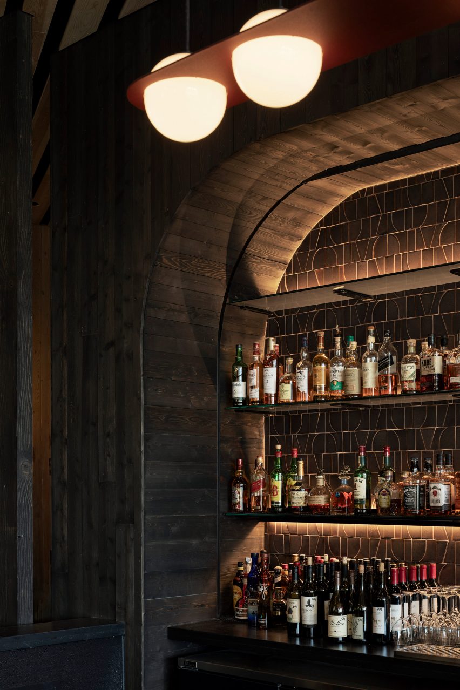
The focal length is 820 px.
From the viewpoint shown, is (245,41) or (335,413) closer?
(245,41)

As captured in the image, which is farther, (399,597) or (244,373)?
(244,373)

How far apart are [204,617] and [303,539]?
0.56 meters

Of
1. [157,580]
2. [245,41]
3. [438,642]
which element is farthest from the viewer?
[157,580]

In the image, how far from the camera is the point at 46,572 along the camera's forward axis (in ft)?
21.2

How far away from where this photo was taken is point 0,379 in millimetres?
3773

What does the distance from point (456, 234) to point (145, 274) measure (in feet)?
4.31

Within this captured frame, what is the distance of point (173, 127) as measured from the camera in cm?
170

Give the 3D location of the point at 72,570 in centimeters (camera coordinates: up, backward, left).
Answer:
(-103, -375, 72)

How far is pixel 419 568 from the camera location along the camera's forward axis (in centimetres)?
309

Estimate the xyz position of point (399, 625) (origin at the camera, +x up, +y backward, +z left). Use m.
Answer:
(-1.01, -2.96, -0.61)

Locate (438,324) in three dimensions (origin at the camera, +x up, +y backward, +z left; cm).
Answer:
(8, -336, -85)

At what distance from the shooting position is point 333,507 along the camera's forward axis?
11.3 feet

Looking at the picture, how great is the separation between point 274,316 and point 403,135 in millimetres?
1195

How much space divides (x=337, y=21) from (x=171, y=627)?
8.86ft

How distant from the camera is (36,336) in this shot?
681 centimetres

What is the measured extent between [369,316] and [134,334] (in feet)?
3.38

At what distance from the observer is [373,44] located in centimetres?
149

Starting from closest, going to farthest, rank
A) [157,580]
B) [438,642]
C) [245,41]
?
[245,41] < [438,642] < [157,580]

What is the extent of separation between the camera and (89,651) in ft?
11.0

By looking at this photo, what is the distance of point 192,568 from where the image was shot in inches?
140

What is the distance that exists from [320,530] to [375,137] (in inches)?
67.1

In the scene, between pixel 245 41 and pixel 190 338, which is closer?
pixel 245 41
